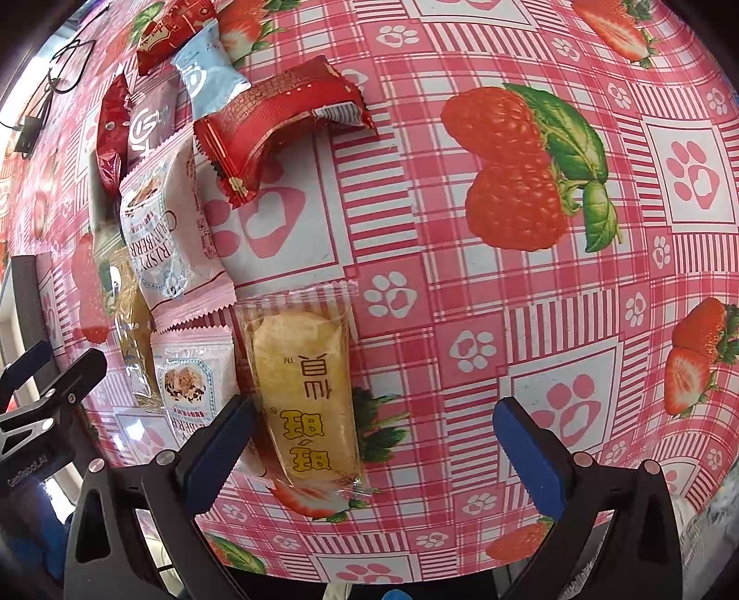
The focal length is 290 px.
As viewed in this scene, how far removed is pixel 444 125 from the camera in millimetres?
104

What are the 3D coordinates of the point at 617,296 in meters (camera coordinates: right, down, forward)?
(0.134, -0.010, 0.113)

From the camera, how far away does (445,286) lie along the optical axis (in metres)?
0.123

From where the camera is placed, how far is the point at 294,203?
0.118 meters

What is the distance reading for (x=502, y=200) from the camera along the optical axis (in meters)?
0.110

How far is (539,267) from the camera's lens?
0.380ft

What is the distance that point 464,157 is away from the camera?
0.108 m

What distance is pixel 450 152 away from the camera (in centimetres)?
10.8

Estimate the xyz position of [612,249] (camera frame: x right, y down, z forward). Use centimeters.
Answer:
(12.7, -3.5, 10.7)

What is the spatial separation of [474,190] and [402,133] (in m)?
0.041

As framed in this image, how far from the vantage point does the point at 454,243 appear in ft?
0.387

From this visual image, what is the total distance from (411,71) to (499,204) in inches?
3.10

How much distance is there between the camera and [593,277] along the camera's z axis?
0.371 ft

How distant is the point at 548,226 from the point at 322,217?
0.105 m

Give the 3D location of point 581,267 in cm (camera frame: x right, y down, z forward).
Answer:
(10.5, -2.4, 11.3)
